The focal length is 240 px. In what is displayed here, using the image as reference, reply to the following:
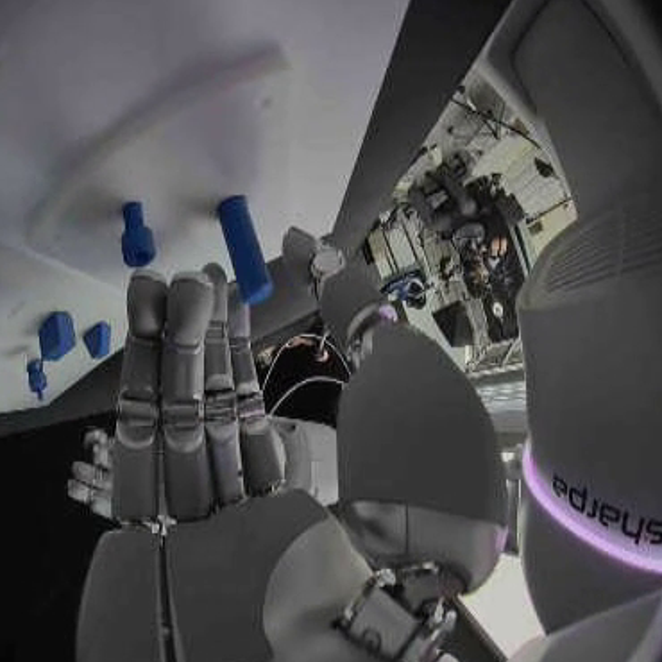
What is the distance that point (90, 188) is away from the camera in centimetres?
5.1

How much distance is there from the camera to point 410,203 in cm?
205.9

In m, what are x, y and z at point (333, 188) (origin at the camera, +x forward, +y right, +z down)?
(0.160, 0.004, -0.080)

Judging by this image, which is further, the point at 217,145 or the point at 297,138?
the point at 297,138

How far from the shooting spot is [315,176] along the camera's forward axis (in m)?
0.135

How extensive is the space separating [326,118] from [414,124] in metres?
0.071

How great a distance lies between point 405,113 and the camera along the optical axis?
0.396 ft

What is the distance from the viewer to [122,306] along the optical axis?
4.83 inches

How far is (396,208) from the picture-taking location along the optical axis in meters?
1.320

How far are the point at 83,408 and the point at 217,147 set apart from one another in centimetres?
44.9

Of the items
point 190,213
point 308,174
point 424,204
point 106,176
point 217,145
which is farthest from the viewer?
point 424,204

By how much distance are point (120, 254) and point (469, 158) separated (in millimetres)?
2485

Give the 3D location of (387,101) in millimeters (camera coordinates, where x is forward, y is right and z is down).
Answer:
(106, 34, -97)

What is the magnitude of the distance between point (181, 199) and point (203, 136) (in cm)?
2.9

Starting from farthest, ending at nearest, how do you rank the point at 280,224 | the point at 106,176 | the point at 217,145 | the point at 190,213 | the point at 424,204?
the point at 424,204 > the point at 280,224 > the point at 190,213 > the point at 217,145 > the point at 106,176

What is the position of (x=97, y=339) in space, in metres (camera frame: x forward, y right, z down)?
(0.109, -0.154, 0.001)

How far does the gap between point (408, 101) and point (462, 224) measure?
2.309 m

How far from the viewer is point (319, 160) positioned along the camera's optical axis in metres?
0.124

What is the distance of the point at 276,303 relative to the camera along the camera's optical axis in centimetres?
36.6

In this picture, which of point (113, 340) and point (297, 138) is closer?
point (297, 138)

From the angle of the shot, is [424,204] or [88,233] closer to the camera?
[88,233]

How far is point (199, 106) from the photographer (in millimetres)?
59

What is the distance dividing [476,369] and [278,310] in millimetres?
3378
